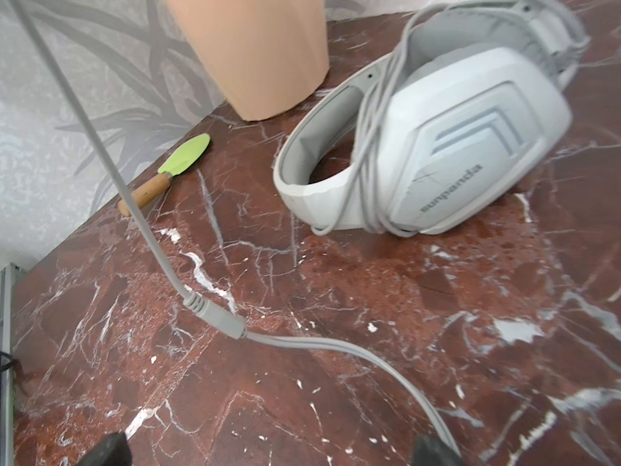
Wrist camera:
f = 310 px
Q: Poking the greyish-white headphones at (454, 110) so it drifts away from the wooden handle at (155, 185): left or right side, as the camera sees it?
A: left
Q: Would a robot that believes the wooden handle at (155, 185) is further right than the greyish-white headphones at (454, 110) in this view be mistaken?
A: yes
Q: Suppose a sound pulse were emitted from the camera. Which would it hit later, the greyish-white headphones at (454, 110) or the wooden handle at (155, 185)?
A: the wooden handle
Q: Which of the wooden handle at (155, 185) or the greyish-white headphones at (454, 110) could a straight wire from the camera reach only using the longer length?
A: the wooden handle
